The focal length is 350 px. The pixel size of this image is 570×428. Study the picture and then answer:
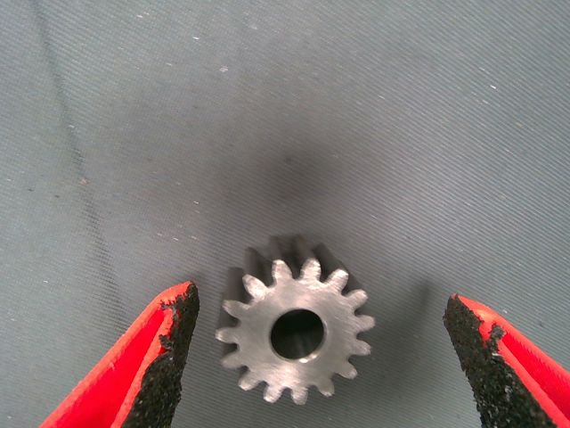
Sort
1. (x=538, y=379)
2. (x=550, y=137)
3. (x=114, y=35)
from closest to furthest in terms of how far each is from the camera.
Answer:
(x=538, y=379) → (x=114, y=35) → (x=550, y=137)

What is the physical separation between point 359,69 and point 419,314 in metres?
0.084

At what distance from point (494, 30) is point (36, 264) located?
0.154 metres

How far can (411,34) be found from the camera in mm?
101

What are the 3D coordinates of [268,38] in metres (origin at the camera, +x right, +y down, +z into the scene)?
(-0.006, -0.050, 0.096)

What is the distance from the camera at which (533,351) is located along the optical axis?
7.0 cm

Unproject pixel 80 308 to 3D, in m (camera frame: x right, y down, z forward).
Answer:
(-0.064, 0.028, 0.104)

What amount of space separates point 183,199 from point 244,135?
0.084 ft

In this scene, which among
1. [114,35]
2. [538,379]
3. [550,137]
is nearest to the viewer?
[538,379]

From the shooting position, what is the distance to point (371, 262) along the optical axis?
0.114m

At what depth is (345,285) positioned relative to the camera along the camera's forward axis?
0.094m

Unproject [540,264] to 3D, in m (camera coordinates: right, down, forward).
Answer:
(0.090, 0.017, 0.123)

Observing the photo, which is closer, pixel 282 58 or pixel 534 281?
pixel 282 58

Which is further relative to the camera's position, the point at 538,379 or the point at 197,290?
the point at 197,290

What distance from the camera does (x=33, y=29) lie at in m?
0.088

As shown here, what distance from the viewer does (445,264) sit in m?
0.118

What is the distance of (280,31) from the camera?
96mm

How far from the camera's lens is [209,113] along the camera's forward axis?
98mm

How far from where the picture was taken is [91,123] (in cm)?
9.4

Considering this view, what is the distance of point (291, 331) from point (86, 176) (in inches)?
2.84

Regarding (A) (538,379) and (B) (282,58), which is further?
(B) (282,58)

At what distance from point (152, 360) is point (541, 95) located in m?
0.135

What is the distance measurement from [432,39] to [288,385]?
107mm
